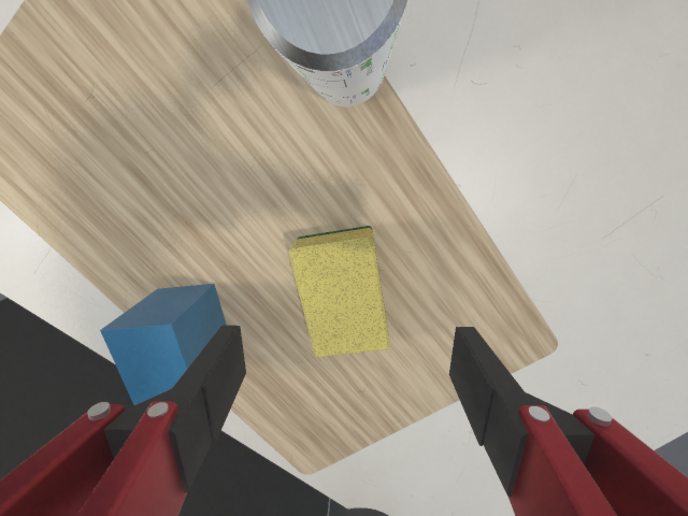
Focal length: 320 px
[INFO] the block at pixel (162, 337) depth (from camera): 0.226 m
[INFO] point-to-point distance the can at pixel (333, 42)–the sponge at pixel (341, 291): 0.170 m
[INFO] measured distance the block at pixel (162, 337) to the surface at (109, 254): 0.114 m
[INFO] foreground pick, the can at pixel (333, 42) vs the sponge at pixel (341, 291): the can
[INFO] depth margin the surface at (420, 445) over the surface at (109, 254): 0.058 m
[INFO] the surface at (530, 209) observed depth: 0.246 m
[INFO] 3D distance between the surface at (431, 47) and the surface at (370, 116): 0.058 m
